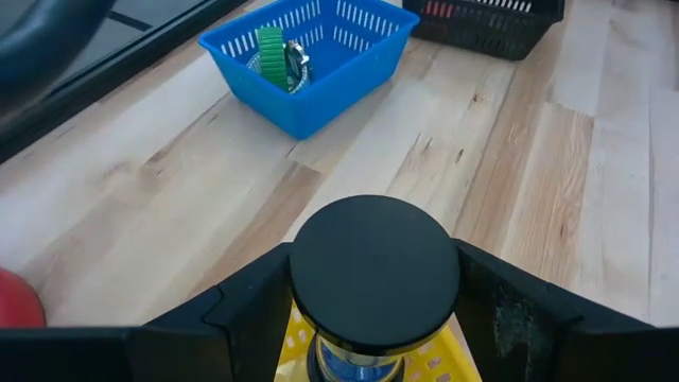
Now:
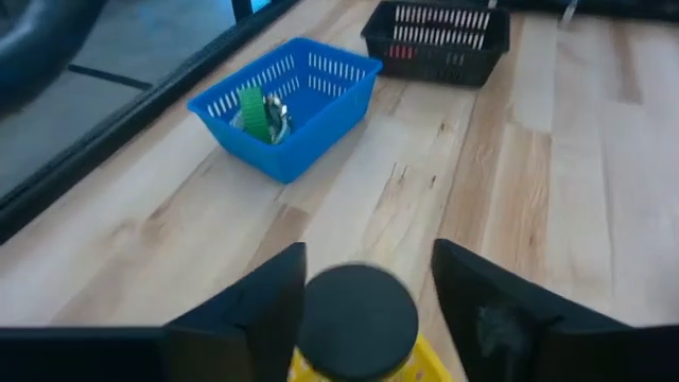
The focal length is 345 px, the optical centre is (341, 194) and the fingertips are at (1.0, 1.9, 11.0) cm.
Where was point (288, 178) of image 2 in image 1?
[301, 135]
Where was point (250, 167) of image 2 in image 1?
[262, 118]
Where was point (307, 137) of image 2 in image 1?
[327, 90]
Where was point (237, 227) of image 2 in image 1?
[242, 180]
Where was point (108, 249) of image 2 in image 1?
[101, 190]
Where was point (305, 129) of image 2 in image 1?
[325, 82]
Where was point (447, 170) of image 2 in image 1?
[476, 145]
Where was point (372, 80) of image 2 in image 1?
[406, 36]
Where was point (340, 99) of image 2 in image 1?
[367, 52]
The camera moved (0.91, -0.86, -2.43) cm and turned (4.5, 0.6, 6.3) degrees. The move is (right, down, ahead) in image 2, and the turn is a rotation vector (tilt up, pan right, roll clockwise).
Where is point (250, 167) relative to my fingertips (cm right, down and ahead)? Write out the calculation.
Match in image 1: (262, 118)
Lens distortion: small
Corrected for the turn = (262, 118) rotated by (-4.5, -0.6, -6.3) degrees = (253, 155)
Shift in y = 155 − 167 = -12 px
Pixels from centre = 155 − 194 = -39 px
Depth = (focal length × move down − pixels from centre × move ahead) / shift = (345 × (-0.86) − (-39) × (-2.43)) / (-12) = (-296.7 − 94.77) / (-12) = -391.47 / (-12) = 32.6 cm
Right of the camera = (x − centre x) × depth / focal length = (250 − 341) × 32.6 / 345 = -8.6 cm
Down from the camera = (y − centre y) × depth / focal length = (167 − 194) × 32.6 / 345 = -2.6 cm
Offset = (right, down, depth) − fingertips = (-8.6, -2.6, 32.6) − (1.0, 1.9, 11.0) = (-9.6, -4.5, 21.6) cm
Between the fingers? no
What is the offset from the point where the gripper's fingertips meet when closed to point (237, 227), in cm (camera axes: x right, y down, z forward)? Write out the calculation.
Match in image 1: (242, 180)
Lens distortion: small
Corrected for the turn = (242, 180) rotated by (-4.5, -0.6, -6.3) degrees = (239, 218)
Shift in y = 218 − 227 = -9 px, too small to triangulate
Depth ≈ 28.0 cm
Right of the camera = (x − centre x) × depth / focal length = (237 − 341) × 28.0 / 345 = -8.4 cm
Down from the camera = (y − centre y) × depth / focal length = (227 − 194) × 28.0 / 345 = 2.7 cm
Offset = (right, down, depth) − fingertips = (-8.4, 2.7, 28.0) − (1.0, 1.9, 11.0) = (-9.4, 0.8, 17.0) cm
Between the fingers? no
